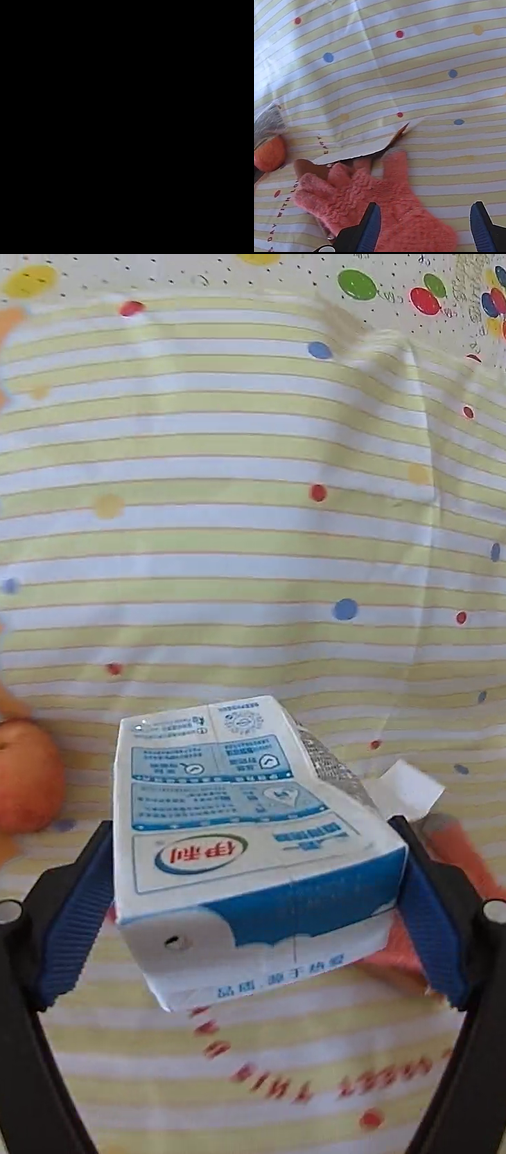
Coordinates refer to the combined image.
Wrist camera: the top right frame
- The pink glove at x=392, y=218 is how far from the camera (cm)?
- 18.5 centimeters.
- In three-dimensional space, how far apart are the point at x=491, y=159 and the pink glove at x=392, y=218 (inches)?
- 4.8 inches.
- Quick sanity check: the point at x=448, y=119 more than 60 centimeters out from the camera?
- No.
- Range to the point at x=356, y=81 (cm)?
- 30.7 centimeters.
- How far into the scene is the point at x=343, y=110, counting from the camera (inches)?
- 13.4 inches.
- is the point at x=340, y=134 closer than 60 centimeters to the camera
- Yes.
